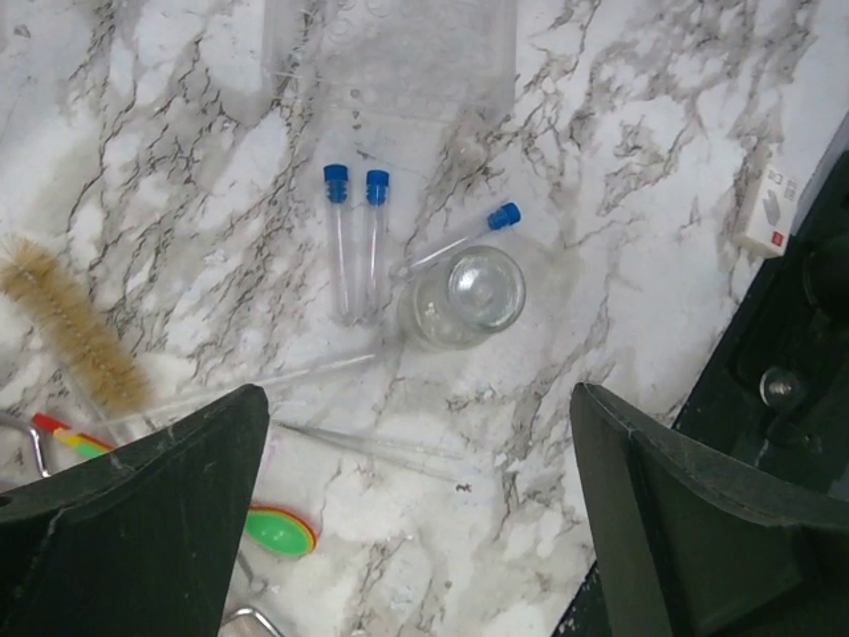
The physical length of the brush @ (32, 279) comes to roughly 4.2 in.
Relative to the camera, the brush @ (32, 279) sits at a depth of 10.1 in.
